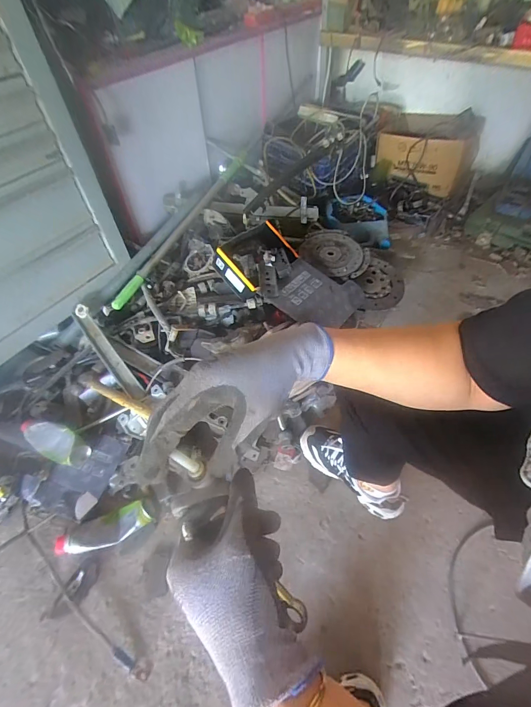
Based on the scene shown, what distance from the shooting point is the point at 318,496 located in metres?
0.779

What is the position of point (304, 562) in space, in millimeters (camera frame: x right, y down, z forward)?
(82, 442, 701)

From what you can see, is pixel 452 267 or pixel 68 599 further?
pixel 452 267

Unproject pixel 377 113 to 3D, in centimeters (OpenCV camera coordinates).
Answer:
(48.0, -103.4, 142.9)

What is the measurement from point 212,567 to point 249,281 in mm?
789

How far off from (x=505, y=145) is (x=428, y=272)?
2.441 feet

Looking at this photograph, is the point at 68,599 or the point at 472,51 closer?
the point at 68,599

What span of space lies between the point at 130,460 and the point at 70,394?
0.802 ft

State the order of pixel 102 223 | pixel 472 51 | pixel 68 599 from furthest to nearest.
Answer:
pixel 472 51 > pixel 102 223 > pixel 68 599

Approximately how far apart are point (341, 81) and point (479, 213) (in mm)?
875

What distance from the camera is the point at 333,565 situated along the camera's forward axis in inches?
27.46

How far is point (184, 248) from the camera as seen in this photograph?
3.871 ft

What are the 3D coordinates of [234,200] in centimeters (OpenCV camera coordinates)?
(-11.0, -55.0, 119.5)

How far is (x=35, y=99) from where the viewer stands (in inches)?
26.81

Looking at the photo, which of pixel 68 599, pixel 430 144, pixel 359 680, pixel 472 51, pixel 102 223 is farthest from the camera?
pixel 430 144

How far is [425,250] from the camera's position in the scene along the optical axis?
1.297 m

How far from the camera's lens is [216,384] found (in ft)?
0.842

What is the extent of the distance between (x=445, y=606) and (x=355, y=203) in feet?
4.295

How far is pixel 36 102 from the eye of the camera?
68.5cm

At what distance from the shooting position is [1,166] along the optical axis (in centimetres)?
67.5

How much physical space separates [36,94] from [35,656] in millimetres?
1098

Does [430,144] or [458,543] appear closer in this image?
[458,543]

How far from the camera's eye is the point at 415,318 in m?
1.124
